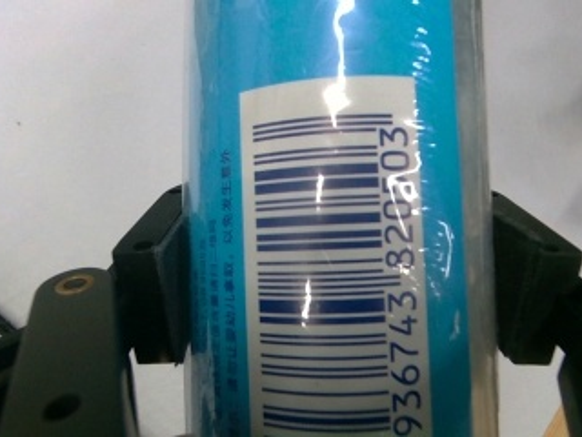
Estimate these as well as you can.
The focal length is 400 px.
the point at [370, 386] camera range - 6.3 cm.
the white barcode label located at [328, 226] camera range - 6.4 cm.
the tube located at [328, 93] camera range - 6.6 cm.
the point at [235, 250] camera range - 7.0 cm.
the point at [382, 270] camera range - 6.4 cm.
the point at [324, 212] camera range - 6.5 cm.
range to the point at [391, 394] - 6.3 cm.
